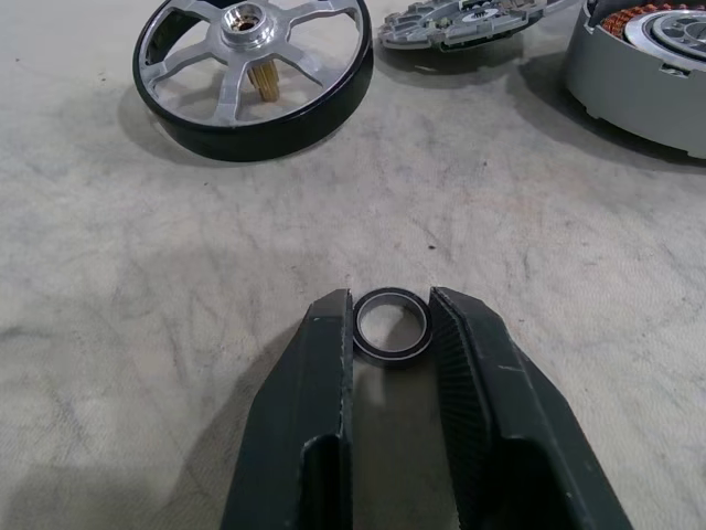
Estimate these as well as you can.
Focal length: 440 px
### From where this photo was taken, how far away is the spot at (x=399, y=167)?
14.1 cm

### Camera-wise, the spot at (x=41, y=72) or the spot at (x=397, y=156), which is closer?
The spot at (x=397, y=156)

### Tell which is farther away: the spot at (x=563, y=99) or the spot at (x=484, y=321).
The spot at (x=563, y=99)

